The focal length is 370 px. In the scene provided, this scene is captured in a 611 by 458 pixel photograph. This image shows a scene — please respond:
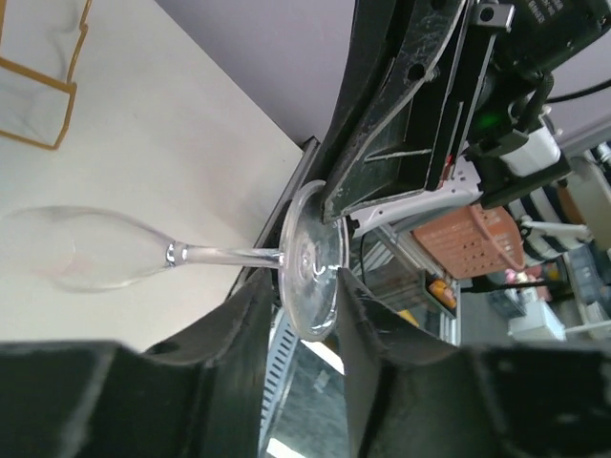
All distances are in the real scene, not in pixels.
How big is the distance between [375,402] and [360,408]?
0.020 metres

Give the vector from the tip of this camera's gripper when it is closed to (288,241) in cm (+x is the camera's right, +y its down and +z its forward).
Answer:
(-0.6, -1.4, 0.2)

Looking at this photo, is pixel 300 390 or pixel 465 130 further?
pixel 300 390

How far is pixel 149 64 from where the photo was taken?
0.585m

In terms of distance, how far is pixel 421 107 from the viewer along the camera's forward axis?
0.188 meters

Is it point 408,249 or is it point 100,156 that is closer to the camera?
point 100,156

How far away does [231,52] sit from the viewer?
738 millimetres

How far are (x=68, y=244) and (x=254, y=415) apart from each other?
1.286 ft

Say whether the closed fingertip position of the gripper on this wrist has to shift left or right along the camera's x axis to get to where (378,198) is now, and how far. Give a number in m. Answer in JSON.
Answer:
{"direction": "right", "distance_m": 0.037}

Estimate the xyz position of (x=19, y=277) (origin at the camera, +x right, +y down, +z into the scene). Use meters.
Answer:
(-0.282, 0.046, 0.359)

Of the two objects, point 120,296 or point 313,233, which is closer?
point 313,233

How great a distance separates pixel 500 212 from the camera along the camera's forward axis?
1.008 meters

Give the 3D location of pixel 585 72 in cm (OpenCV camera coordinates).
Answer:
(47.3, -26.7, 62.6)

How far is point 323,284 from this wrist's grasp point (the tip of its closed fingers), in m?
0.019

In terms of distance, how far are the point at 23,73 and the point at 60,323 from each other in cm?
27.0

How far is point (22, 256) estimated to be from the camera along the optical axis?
0.367 metres

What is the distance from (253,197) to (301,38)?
32.0cm

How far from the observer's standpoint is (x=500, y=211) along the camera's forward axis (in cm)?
100.7

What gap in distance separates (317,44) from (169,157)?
0.361 meters

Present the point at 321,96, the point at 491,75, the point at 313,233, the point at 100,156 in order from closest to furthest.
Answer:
1. the point at 313,233
2. the point at 491,75
3. the point at 100,156
4. the point at 321,96

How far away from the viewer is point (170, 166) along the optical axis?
53.5 cm

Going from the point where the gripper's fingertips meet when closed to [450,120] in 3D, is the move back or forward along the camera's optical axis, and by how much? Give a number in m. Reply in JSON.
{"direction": "forward", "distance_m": 0.041}

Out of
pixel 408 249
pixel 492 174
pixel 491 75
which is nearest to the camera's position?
pixel 491 75

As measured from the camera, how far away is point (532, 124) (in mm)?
304

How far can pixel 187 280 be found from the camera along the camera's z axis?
48.3 cm

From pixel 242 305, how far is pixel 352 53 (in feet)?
0.463

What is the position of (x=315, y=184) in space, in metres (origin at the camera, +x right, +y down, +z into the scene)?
(0.003, -0.020, 0.162)
